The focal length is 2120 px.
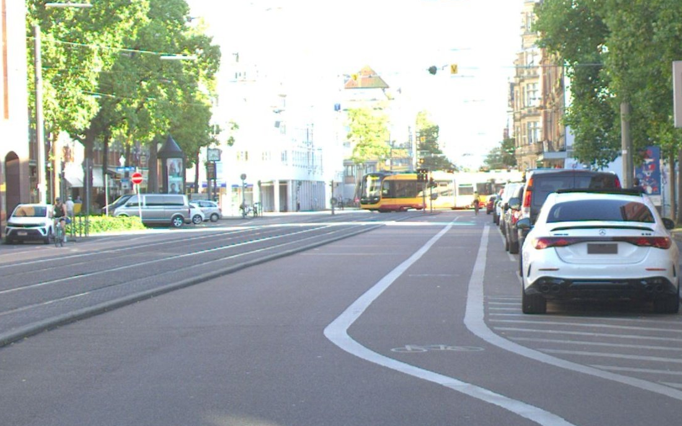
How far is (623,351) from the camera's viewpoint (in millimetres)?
20492

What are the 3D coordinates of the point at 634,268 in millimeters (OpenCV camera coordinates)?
(3421, 647, 24672)

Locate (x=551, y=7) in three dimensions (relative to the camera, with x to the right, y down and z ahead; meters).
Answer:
(7.24, -7.03, 72.82)

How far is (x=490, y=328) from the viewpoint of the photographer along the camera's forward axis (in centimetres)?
2373

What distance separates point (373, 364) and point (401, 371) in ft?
2.37

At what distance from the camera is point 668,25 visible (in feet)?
165

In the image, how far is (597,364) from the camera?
19.1 meters

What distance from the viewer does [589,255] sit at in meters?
24.6

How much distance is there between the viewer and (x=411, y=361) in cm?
1951

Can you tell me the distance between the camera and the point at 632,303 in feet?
83.4

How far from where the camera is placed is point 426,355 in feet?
66.6

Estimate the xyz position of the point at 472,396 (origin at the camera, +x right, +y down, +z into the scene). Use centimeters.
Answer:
(101, 140, 1625)

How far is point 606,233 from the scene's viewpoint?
973 inches
